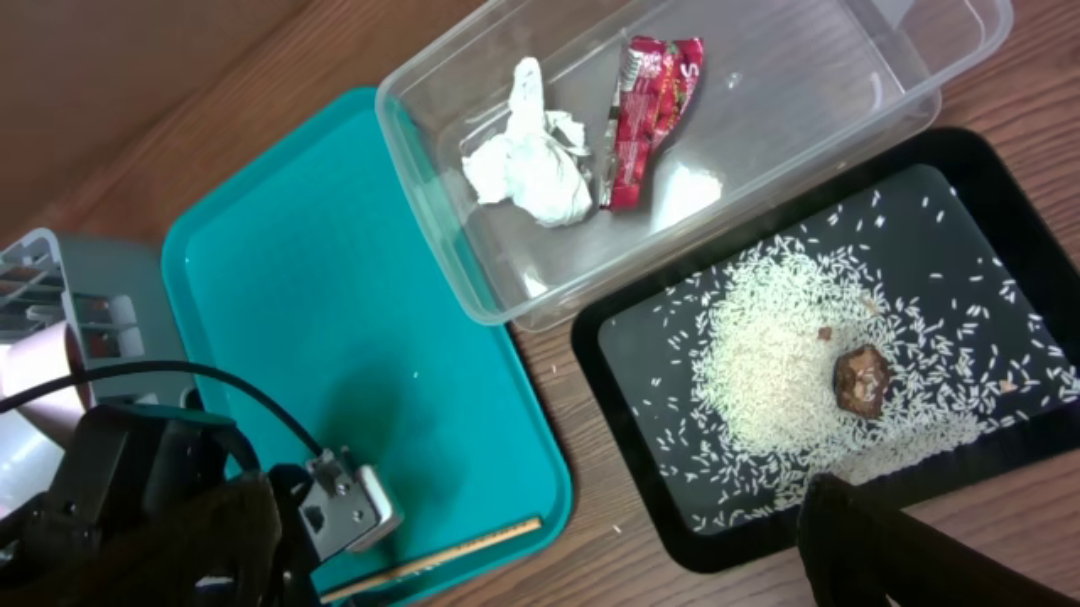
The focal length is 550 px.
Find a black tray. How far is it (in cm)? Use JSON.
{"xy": [954, 154], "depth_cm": 33.1}
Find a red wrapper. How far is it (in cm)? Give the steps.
Pixel: (662, 64)
Edge pixels: (611, 114), (672, 128)
Size in the image = sqrt((672 - 611)**2 + (128 - 114)**2) = 63 px
True size ~ 4.3 cm
Depth = focal length * true size / size in the image = 550 * 4.3 / 63 = 37.5 cm
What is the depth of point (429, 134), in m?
0.437
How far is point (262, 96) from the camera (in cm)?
53.2
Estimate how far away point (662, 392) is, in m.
0.389
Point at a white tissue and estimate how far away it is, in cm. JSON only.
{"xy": [523, 166], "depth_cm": 39.1}
